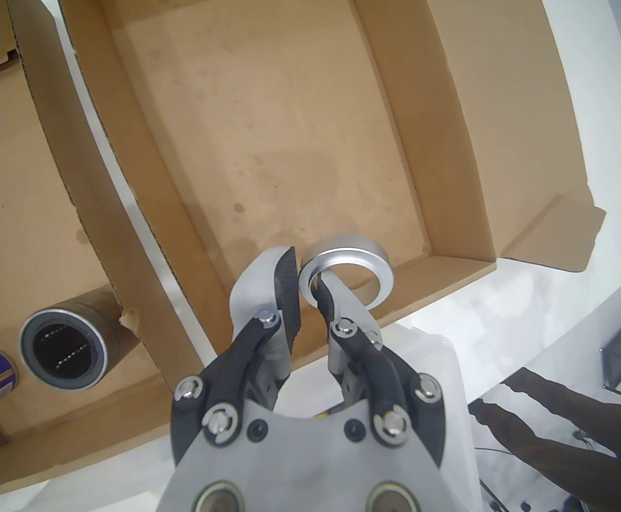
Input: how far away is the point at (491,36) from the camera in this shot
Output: 17.5 centimeters
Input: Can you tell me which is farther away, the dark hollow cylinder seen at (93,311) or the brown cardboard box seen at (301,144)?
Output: the brown cardboard box
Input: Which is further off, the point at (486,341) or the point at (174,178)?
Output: the point at (486,341)
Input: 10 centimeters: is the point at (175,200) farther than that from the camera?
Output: yep
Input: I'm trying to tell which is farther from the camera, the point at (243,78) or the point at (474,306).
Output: the point at (474,306)
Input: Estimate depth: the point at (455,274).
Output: 18.2 centimeters
